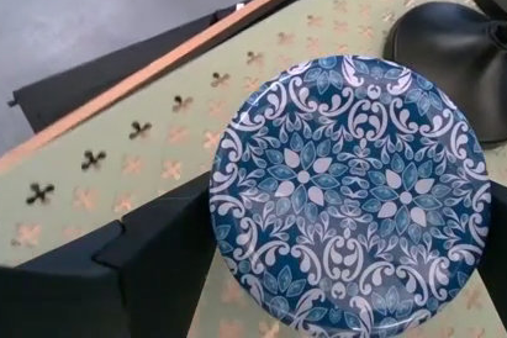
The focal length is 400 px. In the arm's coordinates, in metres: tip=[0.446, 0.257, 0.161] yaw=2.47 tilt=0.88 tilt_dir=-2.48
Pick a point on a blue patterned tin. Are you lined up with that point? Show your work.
Blue patterned tin: pixel (350, 194)
Going straight down, the gripper lands at: (339, 189)
Offset right in the image ≈ -0.005 m (measured in the arm's xy plane; from this camera angle, the point appears right of the landing spot)
Offset up in the image ≈ -0.008 m
Image right, in the arm's axes = (cos(yaw), sin(yaw)) = (cos(2.47), sin(2.47)) = (-0.783, 0.622)
Image up, in the arm's axes = (-sin(yaw), cos(yaw)) = (-0.622, -0.783)
Move = offset right × image right + offset up × image up = -0.005 × (-0.783, 0.622) + (-0.008) × (-0.622, -0.783) = (0.009, 0.003) m
Goal = tip + move = (0.446, 0.257) + (0.009, 0.003) = (0.455, 0.260) m
Distance to move = √(0.009² + 0.003²) = 0.009 m
Lined up (within 0.02 m)? 0.009 < 0.02, so yes
